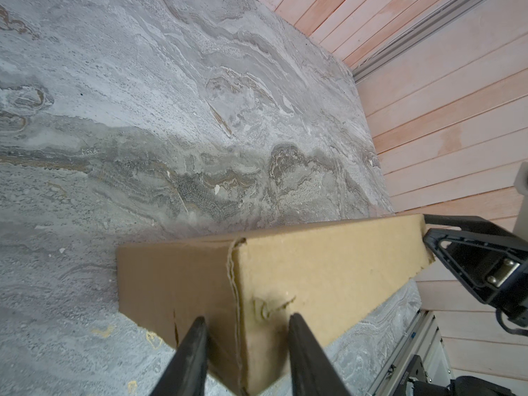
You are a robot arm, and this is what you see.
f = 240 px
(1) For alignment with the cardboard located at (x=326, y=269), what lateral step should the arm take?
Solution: 4.4 centimetres right.
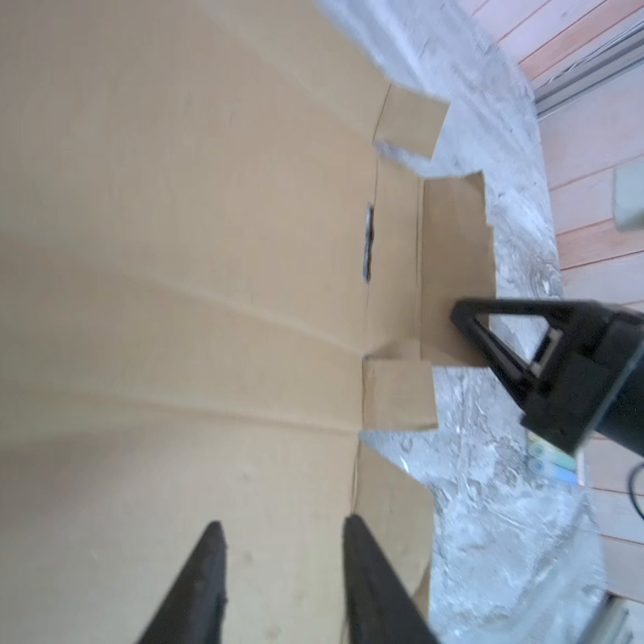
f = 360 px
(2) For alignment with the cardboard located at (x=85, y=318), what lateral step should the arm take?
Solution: 8.1 centimetres left.
